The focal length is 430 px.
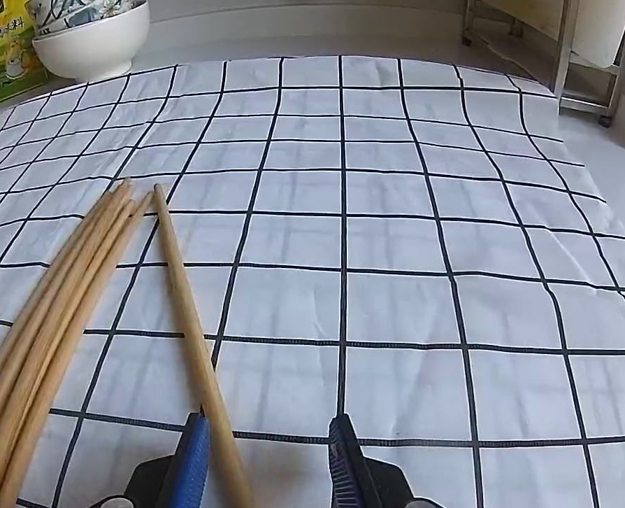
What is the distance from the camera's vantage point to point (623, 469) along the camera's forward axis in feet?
0.38

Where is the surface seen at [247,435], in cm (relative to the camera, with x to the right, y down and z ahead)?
(-2.1, 5.9, 13.0)

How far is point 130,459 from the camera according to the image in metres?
0.12

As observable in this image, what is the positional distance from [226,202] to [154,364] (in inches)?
3.96

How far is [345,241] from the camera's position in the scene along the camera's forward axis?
0.20 metres

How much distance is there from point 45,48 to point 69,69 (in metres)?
0.04

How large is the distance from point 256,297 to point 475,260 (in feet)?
0.33

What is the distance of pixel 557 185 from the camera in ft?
0.78

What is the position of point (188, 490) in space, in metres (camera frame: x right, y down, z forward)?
(-0.026, 0.050, 0.080)

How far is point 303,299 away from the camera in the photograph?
0.569 ft

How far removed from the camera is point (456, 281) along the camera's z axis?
0.18m

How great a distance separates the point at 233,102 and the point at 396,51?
22.1 cm

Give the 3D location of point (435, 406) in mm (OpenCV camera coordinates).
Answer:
(43, 51, 137)

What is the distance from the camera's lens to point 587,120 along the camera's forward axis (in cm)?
33.6

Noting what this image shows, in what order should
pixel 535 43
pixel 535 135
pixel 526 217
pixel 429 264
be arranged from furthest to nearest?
pixel 535 43, pixel 535 135, pixel 526 217, pixel 429 264

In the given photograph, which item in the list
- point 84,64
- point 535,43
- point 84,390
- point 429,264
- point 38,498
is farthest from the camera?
point 535,43

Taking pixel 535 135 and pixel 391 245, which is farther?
pixel 535 135

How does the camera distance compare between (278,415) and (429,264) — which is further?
(429,264)

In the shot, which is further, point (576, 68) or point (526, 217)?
point (576, 68)

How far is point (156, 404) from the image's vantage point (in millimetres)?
138

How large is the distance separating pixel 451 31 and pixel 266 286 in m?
0.47

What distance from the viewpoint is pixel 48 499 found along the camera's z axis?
0.11 m

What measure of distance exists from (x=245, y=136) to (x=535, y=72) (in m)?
0.29
